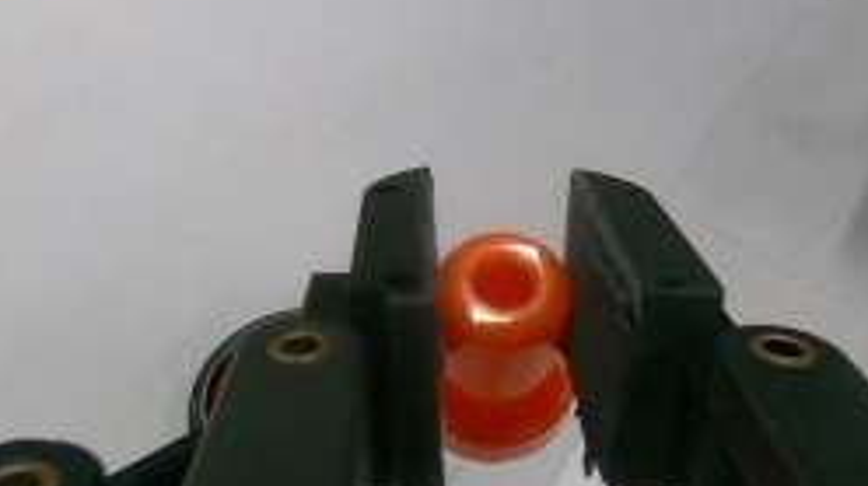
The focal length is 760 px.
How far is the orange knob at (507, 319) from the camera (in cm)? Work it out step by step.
True size ≈ 3.4 cm
Opposite edges: (507, 236), (507, 459)
Apparent size = 459 − 236 = 223 px
Distance = focal length × true size / apparent size = 760 × 3.4 / 223 = 11.6 cm
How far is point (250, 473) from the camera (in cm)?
6.1
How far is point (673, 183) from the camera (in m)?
0.308
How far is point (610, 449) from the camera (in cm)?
8.9
